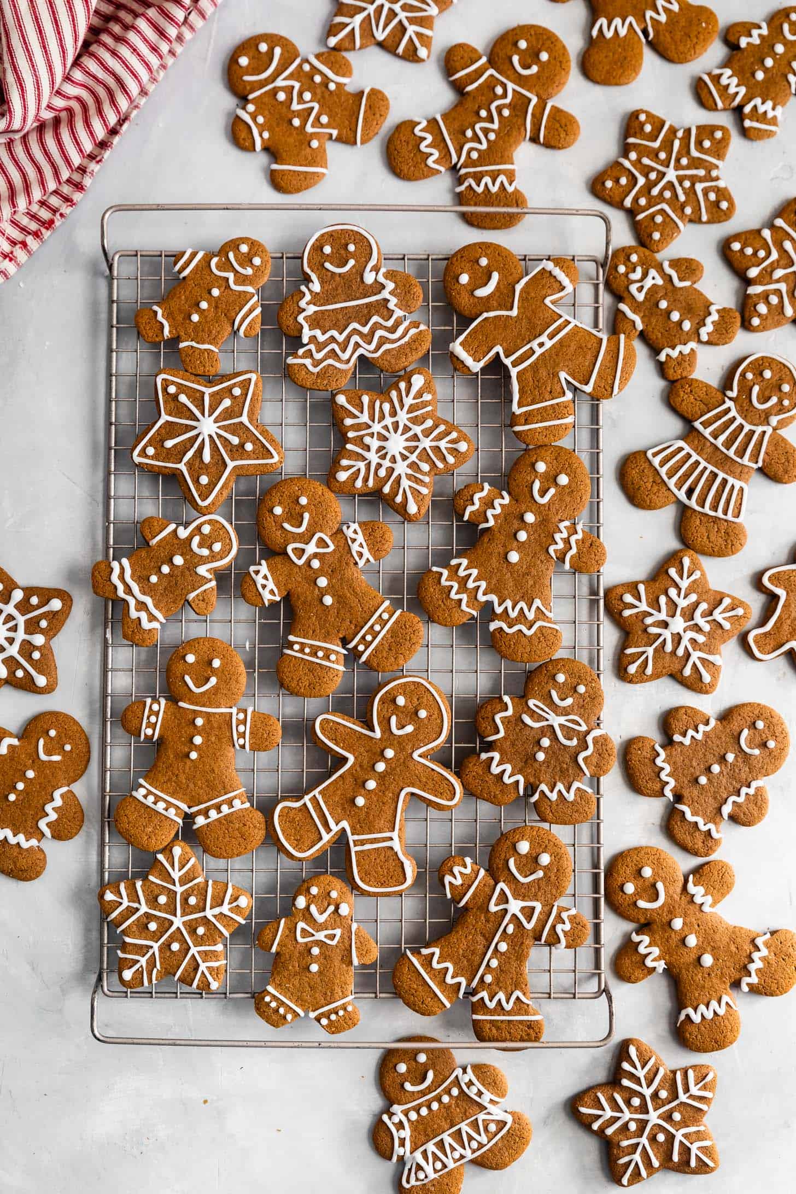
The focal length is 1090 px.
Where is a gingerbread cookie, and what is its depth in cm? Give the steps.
Pixel: (327, 589)
Edge pixels: (284, 481), (375, 670)
Size in pixels = √((375 - 284)² + (670 - 481)²) = 210 px
Real size ≈ 10.4 cm
Distance from the camera = focal length × real size / size in pixels = 1090 × 10.4 / 210 = 54.0 cm
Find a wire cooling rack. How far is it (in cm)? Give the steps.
Pixel: (271, 628)
Edge pixels: (325, 210), (349, 1046)
Size in pixels = √((349 - 325)² + (1046 - 210)²) = 836 px
Real size ≈ 42.9 cm
Distance from the camera = focal length × real size / size in pixels = 1090 × 42.9 / 836 = 55.9 cm
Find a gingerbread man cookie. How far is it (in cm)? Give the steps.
Pixel: (197, 756)
Edge pixels: (199, 844), (211, 639)
Size in pixels = √((211 - 199)² + (844 - 639)²) = 205 px
Real size ≈ 10.2 cm
Distance from the camera = focal length × real size / size in pixels = 1090 × 10.2 / 205 = 54.2 cm
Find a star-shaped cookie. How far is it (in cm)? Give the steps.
Pixel: (174, 922)
Edge pixels: (129, 990), (203, 873)
Size in pixels = √((203 - 129)² + (990 - 873)²) = 138 px
Real size ≈ 6.8 cm
Distance from the camera = focal length × real size / size in pixels = 1090 × 6.8 / 138 = 53.7 cm
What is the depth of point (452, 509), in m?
0.564
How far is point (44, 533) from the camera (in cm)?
56.9
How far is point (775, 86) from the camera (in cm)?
56.8
